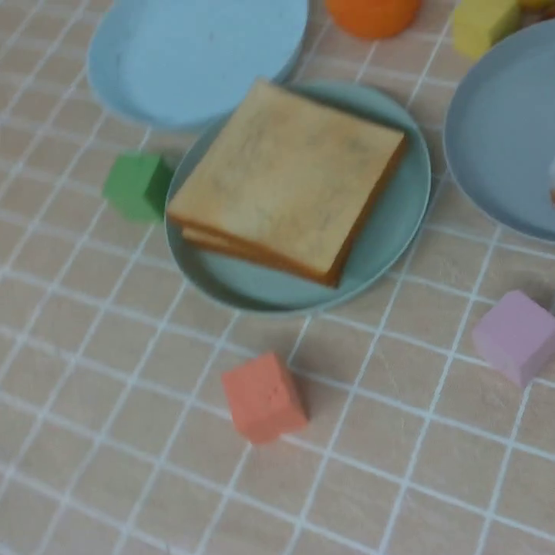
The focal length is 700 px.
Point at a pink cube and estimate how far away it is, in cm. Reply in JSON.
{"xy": [517, 335], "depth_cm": 37.8}
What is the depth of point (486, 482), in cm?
38.0
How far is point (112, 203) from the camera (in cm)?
50.5
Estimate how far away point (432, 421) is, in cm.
40.2
